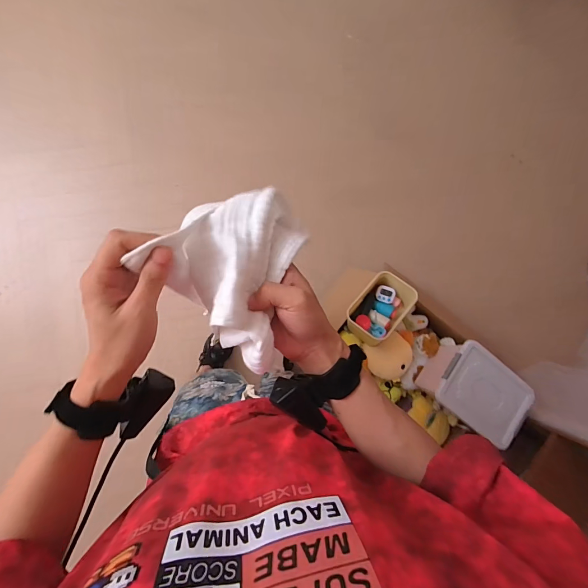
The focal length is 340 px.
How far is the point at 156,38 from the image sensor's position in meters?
1.369

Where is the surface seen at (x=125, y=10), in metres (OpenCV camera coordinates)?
(-0.702, -1.182, 1.405)

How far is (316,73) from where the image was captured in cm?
166.5

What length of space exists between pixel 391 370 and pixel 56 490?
1.158 meters

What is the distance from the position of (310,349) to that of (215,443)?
15.1cm

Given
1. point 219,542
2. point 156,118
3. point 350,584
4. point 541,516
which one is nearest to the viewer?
point 350,584

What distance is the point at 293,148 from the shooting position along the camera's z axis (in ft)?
5.998

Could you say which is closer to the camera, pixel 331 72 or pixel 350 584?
pixel 350 584

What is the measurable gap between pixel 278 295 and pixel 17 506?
0.277 m

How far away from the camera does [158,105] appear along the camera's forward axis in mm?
1467

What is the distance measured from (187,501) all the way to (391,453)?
0.210 metres

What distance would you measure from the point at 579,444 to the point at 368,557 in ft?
4.558

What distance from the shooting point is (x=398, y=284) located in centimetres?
129.6

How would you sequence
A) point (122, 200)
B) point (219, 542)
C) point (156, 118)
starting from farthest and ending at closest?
point (122, 200) > point (156, 118) > point (219, 542)

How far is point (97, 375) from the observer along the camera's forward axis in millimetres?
278

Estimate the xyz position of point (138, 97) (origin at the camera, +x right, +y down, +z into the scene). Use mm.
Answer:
(-688, -870, 1492)

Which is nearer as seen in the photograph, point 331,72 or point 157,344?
point 157,344

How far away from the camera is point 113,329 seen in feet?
0.876

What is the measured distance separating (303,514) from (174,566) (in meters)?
0.086

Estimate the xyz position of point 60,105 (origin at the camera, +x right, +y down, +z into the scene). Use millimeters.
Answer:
(-1140, -921, 1645)

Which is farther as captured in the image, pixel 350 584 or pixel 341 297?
pixel 341 297

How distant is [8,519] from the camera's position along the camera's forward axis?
27.4 centimetres

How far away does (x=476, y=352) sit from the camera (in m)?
1.138
